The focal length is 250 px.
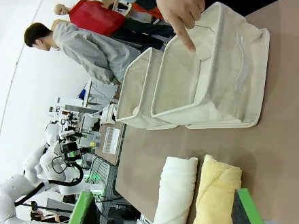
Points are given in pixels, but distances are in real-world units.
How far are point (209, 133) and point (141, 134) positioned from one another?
1.594 feet

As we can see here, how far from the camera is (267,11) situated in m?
0.485

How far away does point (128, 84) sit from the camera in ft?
3.159

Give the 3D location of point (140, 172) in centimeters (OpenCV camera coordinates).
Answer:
(-3.5, 23.5, 93.9)

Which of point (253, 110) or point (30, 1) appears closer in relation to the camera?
point (253, 110)

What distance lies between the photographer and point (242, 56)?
449 mm

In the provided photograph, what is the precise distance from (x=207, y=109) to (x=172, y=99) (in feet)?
0.805

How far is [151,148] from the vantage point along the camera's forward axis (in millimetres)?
903

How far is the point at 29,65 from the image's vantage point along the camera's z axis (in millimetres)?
4831

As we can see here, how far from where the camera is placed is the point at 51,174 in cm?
113.9

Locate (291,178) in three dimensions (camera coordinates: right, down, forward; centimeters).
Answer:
(22.5, 10.3, 33.7)

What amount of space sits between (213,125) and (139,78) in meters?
0.446

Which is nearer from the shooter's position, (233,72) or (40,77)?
(233,72)

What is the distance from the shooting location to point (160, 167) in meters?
0.789

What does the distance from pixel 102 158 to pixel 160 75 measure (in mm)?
1905

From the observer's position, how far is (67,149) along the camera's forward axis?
1157 millimetres
